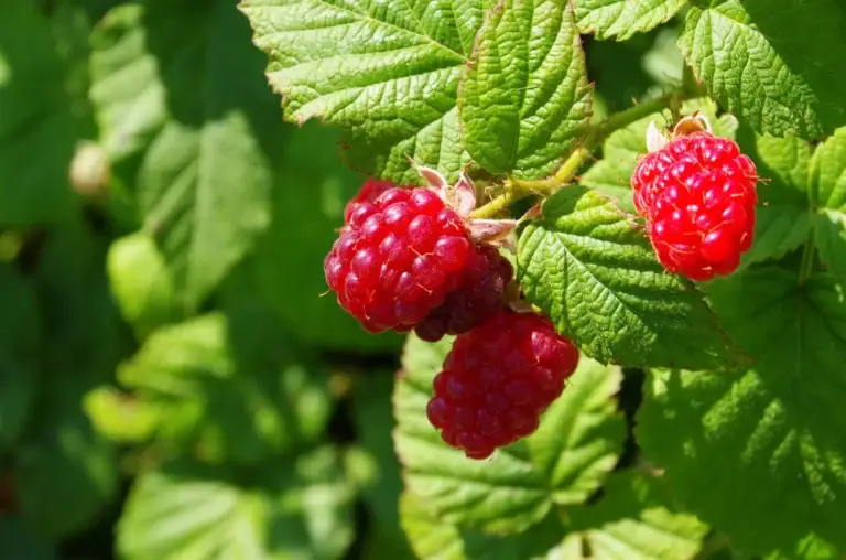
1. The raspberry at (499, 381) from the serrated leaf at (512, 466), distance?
5.9 cm
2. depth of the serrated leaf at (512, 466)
25.3 cm
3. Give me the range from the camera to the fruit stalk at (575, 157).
20.2 cm
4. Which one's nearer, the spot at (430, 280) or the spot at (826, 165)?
the spot at (430, 280)
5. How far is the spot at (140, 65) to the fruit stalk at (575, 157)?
14.4 cm
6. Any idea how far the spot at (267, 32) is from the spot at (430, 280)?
5.1 cm
